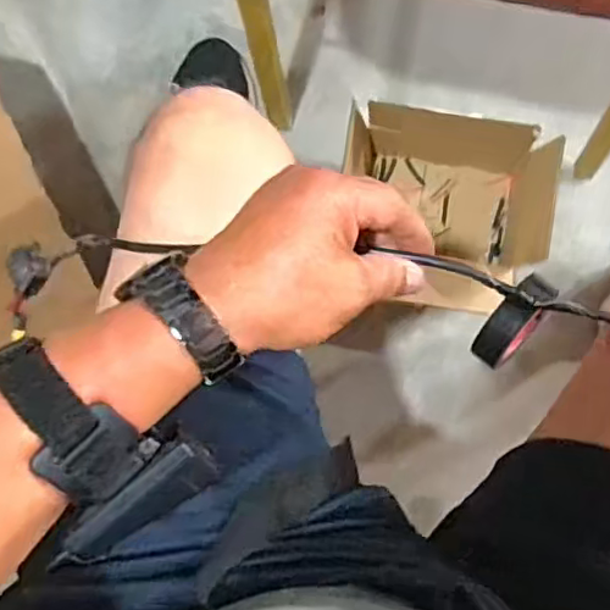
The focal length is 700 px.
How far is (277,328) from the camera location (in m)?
0.324

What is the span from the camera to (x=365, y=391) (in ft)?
2.835

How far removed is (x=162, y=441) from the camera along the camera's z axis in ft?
1.151

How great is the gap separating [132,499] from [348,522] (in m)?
0.162

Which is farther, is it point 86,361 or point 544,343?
point 544,343

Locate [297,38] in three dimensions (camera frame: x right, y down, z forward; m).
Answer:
(-0.003, -0.344, 0.943)

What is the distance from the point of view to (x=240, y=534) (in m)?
0.410

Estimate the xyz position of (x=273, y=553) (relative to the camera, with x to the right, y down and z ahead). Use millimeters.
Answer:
(-15, 141, 404)

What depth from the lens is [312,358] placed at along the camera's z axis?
0.857 metres

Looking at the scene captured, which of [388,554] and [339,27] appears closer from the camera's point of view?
[388,554]

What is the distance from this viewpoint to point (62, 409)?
30.1 cm

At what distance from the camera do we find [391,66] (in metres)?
0.935

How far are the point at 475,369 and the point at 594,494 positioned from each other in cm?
41.0

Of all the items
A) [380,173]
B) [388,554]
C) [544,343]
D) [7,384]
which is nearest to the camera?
[7,384]

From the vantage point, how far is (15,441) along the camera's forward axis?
296 millimetres

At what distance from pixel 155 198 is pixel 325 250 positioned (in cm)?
16.3

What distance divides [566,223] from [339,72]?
0.356 metres

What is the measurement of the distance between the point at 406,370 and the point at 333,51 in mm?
429

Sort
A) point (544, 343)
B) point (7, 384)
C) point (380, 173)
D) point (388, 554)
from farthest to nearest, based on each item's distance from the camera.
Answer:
point (380, 173), point (544, 343), point (388, 554), point (7, 384)

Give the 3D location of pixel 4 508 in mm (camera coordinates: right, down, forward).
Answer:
(-111, 78, 292)

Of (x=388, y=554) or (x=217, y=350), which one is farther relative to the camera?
(x=388, y=554)

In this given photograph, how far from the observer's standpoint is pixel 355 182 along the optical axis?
33.8 cm

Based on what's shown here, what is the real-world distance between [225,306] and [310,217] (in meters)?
0.055
